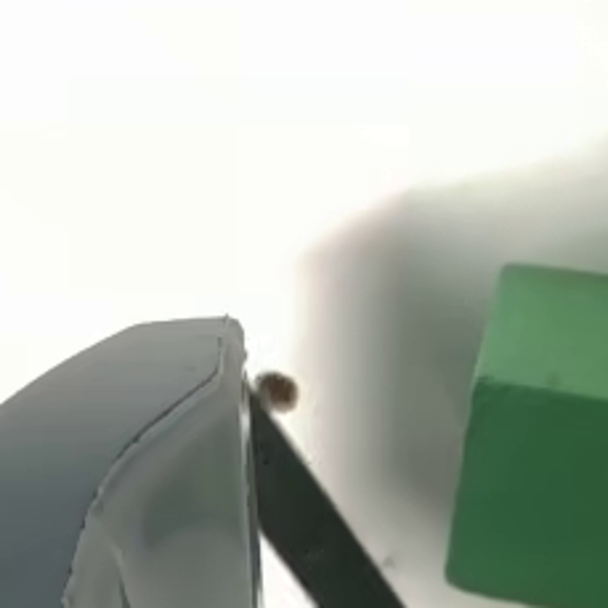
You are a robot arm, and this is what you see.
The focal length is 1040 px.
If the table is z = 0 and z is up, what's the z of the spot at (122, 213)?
about 0.0 cm
